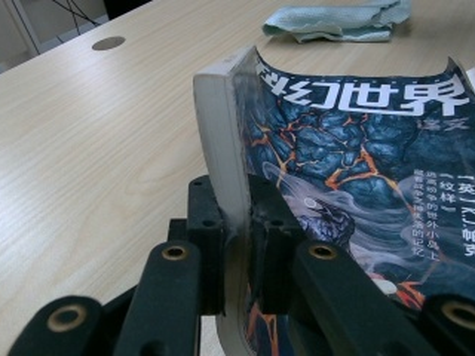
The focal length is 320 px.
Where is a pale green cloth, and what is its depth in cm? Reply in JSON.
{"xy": [361, 22], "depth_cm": 35.4}
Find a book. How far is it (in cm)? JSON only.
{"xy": [365, 144], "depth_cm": 22.6}
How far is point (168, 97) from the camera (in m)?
0.329
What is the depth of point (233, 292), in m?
0.090
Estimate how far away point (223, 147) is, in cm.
8.5
